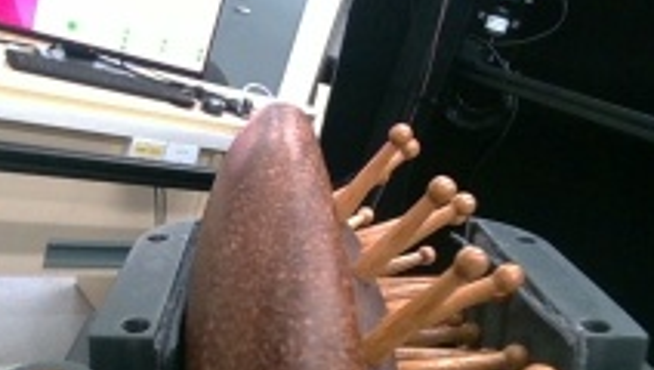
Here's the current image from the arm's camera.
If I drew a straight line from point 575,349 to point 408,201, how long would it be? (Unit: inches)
About 56.8 in

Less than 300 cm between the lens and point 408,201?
Yep

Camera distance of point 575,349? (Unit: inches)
About 3.2 in

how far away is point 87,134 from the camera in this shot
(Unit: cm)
About 131.9 cm

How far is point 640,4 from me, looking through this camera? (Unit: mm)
About 1260 mm

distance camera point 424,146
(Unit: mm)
About 1488 mm

